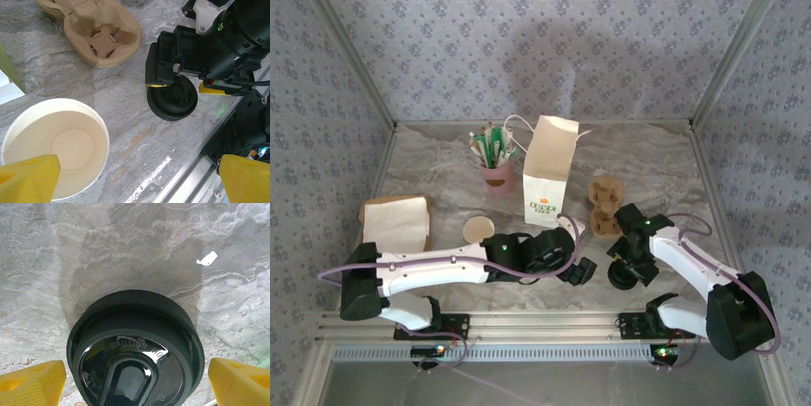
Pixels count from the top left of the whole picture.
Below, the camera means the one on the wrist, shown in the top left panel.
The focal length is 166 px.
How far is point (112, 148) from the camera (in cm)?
26.2
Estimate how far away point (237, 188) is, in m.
0.078
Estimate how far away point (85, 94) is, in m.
0.276
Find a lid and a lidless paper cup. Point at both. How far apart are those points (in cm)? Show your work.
Lid: at (162, 106), depth ≈ 27.8 cm
Lidless paper cup: at (50, 148), depth ≈ 23.7 cm
Gap across the image ≈ 17.7 cm
Depth gap = 27.8 - 23.7 = 4.1 cm
Distance = √(gap across the image² + depth gap²) = √(17.7² + 4.1²) = 18.2 cm
